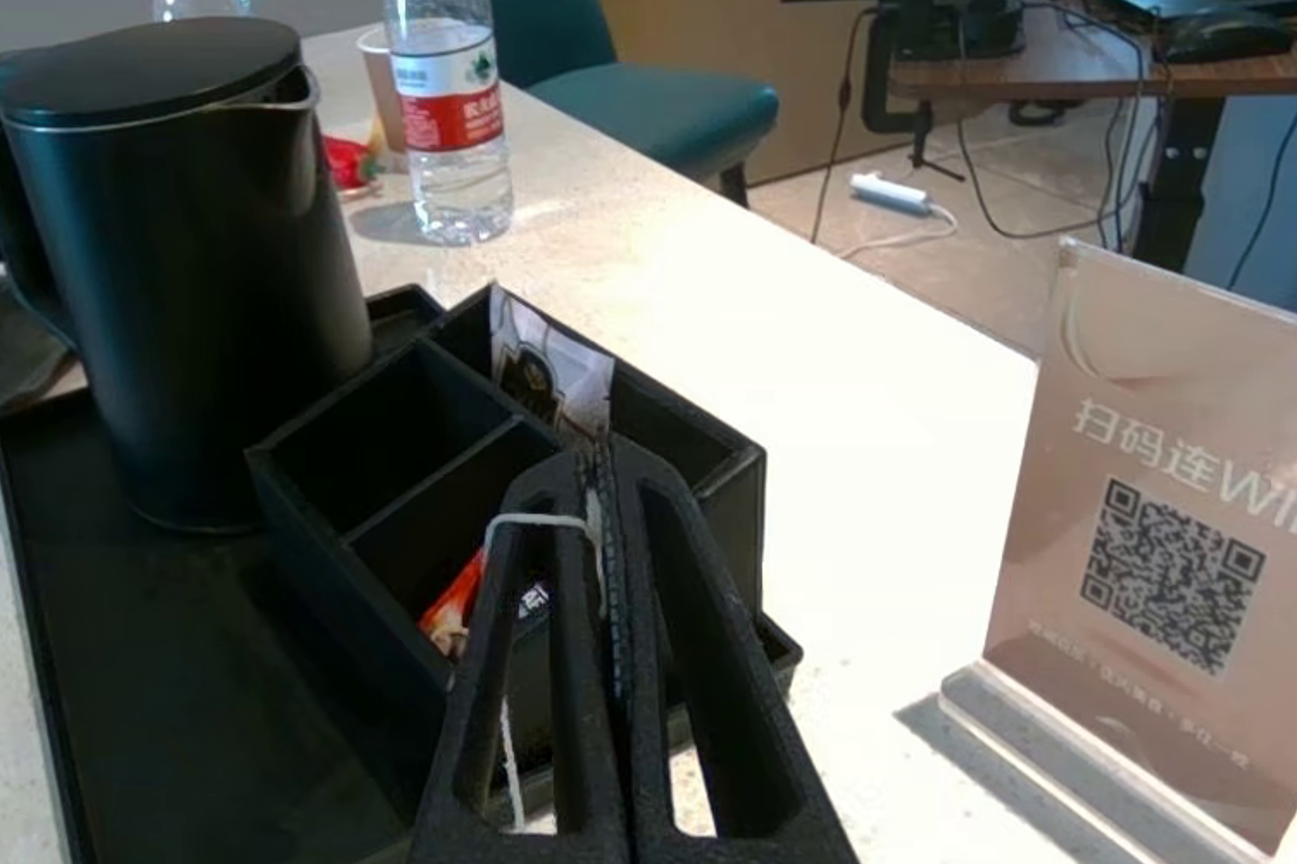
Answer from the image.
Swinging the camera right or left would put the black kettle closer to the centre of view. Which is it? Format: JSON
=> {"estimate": "left"}
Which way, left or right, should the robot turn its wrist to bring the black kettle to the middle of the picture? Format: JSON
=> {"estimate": "left"}
